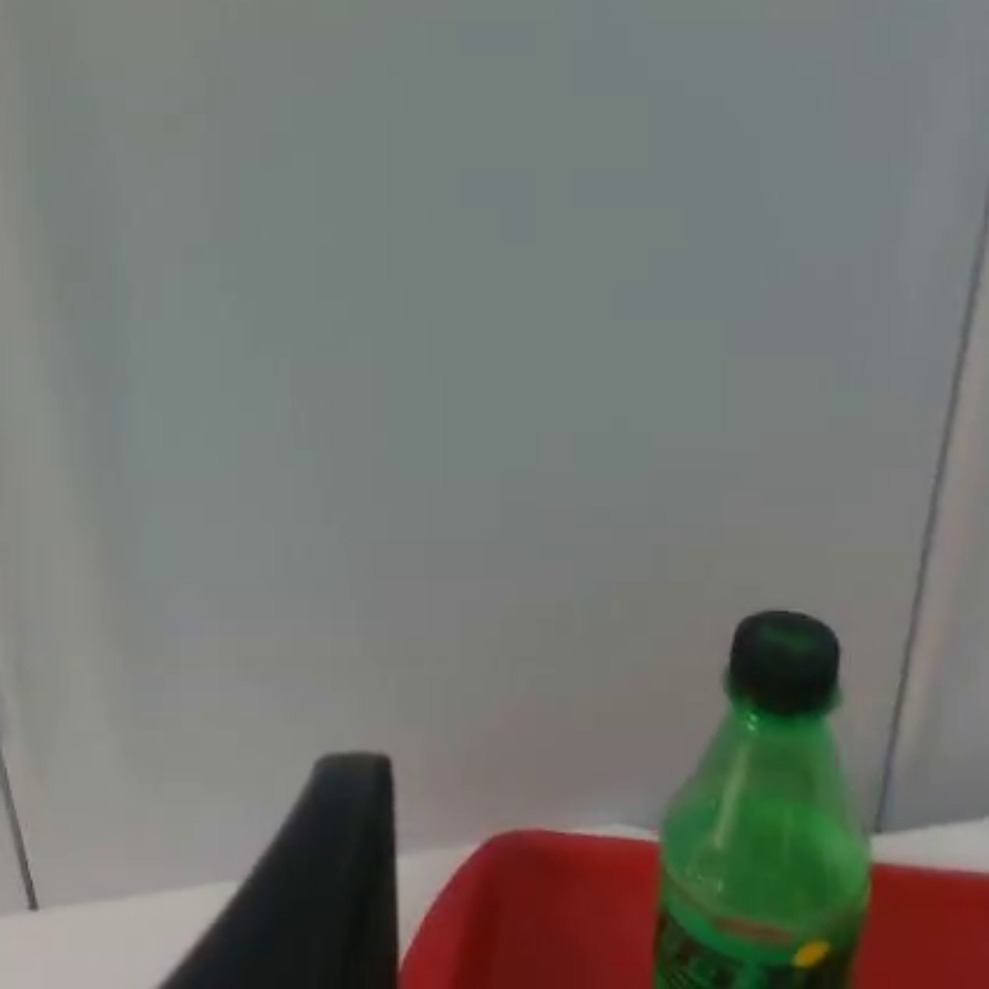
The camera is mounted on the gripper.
If a grasp were aimed at the exact centre of this view, on which side of the gripper would the black cap at (784, 654) be, left or right?
Answer:
Right
Using top-left origin pixel coordinates, which of the black cap at (784, 654) or the bottle at (763, 896) has the maximum vertical coordinate?
Answer:
The bottle
